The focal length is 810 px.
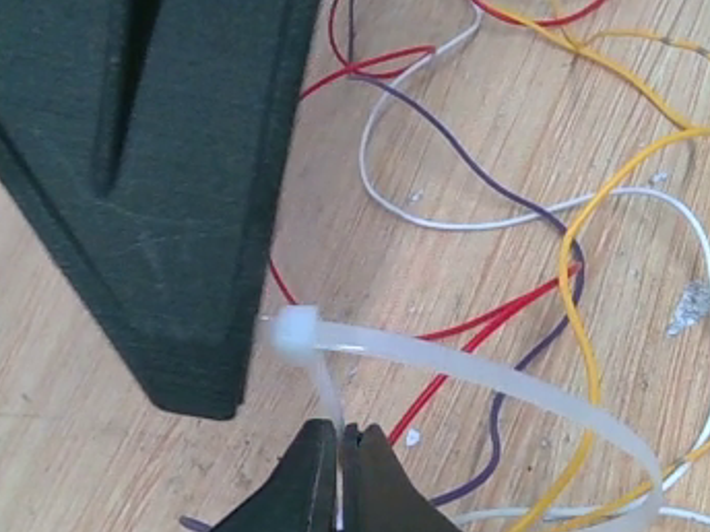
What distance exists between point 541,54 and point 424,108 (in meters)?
0.047

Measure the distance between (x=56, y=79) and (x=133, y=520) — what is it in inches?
8.36

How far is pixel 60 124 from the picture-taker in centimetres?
10.3

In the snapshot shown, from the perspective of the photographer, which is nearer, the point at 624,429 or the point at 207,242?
the point at 207,242

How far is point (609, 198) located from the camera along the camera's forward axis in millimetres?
252

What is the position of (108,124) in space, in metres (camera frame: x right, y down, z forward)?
(-0.031, -0.018, 0.103)

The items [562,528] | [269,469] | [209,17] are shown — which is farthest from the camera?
[269,469]

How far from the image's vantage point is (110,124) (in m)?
0.103

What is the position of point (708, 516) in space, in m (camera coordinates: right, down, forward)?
(0.083, 0.059, 0.186)

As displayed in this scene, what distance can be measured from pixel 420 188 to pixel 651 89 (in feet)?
0.269

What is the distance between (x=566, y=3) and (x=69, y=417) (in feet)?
0.824

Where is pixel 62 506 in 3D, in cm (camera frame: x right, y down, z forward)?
(-11.2, 9.2, 29.8)

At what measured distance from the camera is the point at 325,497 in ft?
0.331

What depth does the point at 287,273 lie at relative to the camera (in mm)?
305

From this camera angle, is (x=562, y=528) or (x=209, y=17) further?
(x=562, y=528)

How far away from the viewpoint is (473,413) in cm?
23.3

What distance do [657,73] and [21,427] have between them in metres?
0.281

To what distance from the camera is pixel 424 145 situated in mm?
305

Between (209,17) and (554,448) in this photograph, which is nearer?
(209,17)

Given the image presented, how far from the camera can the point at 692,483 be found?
0.633 feet

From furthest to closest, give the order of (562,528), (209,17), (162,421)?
(162,421) > (562,528) > (209,17)

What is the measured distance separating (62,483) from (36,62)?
0.801 ft

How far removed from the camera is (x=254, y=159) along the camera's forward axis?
0.351 ft
